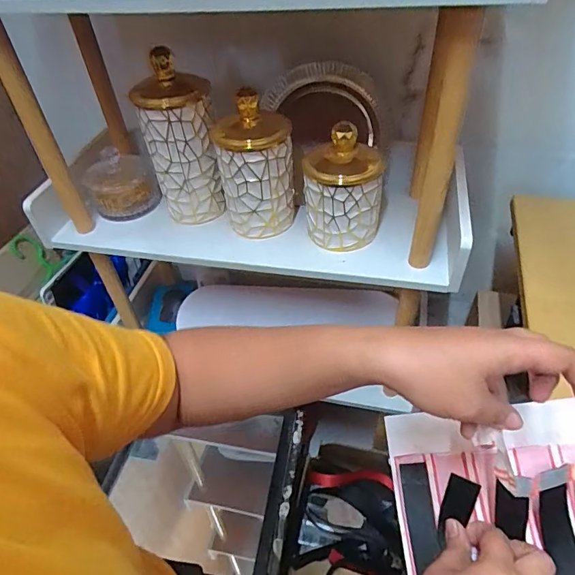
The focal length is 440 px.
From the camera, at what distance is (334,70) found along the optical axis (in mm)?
684

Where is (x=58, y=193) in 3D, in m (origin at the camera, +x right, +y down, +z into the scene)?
(-0.344, -0.142, 0.660)

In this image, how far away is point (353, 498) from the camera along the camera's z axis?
926mm

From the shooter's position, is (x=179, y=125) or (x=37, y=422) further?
(x=179, y=125)

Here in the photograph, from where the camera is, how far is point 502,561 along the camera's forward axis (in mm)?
318

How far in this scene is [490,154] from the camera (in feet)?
2.514

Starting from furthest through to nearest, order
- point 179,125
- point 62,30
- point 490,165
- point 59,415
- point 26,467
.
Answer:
point 490,165 > point 62,30 > point 179,125 > point 59,415 > point 26,467

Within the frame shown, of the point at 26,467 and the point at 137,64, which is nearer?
the point at 26,467

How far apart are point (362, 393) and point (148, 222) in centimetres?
45.7

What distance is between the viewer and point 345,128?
1.734 feet

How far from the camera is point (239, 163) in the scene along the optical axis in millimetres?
558

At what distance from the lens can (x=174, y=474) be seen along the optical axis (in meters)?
1.824

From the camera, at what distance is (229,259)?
0.602 meters

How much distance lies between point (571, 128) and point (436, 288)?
41.0cm

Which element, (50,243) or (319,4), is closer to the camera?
(319,4)

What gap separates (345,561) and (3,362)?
0.792 metres

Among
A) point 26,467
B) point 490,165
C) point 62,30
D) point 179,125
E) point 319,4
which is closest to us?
point 26,467

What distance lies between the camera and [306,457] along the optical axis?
978 mm

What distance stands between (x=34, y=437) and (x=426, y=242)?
17.97 inches

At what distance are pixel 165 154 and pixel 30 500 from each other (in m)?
0.494

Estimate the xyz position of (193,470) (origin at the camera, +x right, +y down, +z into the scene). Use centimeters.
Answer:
(-25.3, 49.4, 118.3)

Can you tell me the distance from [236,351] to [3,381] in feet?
0.583

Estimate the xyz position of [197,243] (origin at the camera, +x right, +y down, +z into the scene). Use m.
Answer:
(-0.132, -0.065, 0.643)
